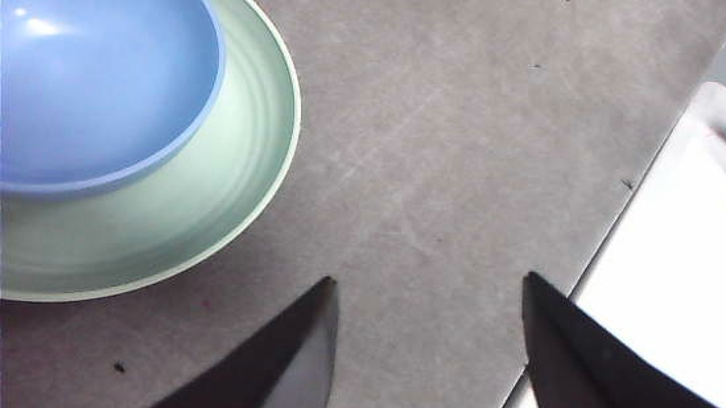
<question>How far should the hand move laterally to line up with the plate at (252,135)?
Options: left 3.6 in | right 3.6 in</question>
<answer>left 3.6 in</answer>
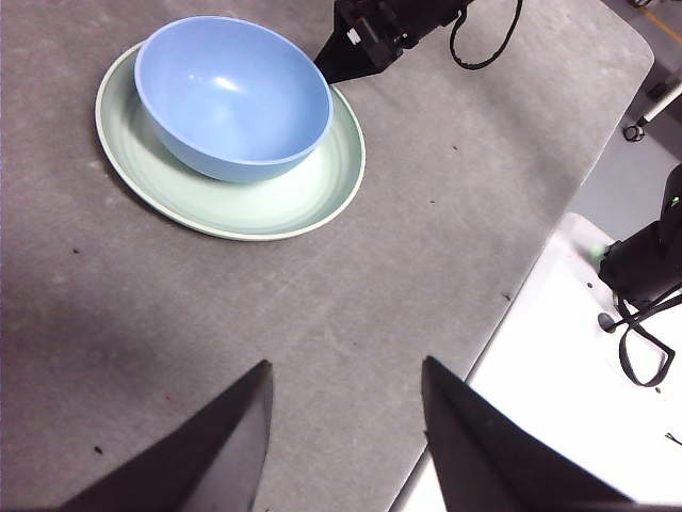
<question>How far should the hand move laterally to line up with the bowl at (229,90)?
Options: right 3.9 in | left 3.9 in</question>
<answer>left 3.9 in</answer>
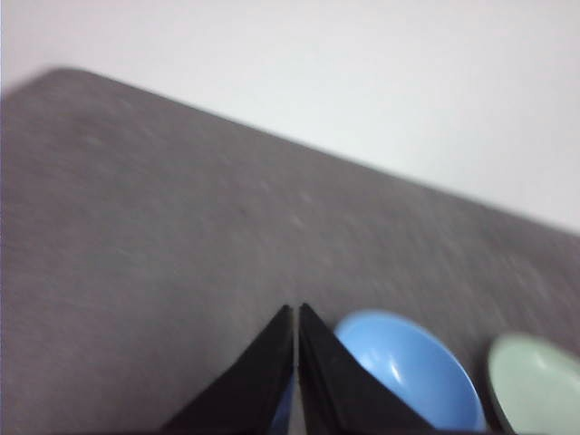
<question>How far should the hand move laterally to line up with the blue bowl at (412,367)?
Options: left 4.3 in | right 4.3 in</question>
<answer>right 4.3 in</answer>
